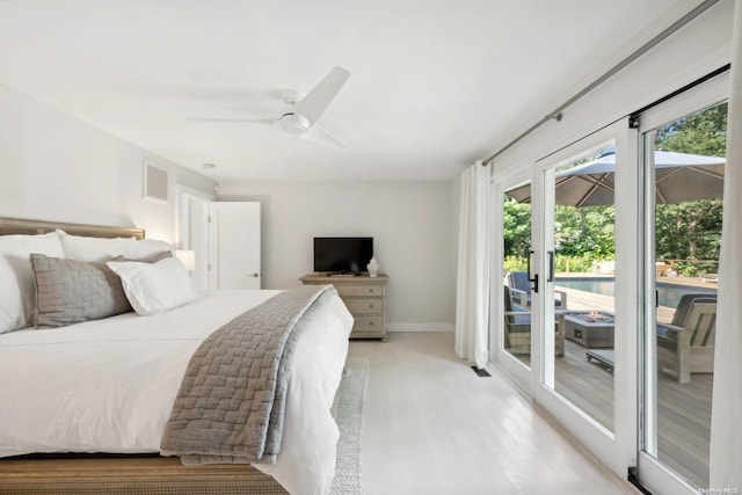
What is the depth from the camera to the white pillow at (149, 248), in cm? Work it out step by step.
Opposite edges: (128, 249), (174, 248)
Actual size parallel to the image plane ≈ 37.2 cm
Size in the image = √((174 − 128)² + (249 − 248)²) = 46 px
Focal length ≈ 300 px
Distance = focal length × actual size ÷ size in the image = 300 × 37.2 ÷ 46 = 242.6 cm
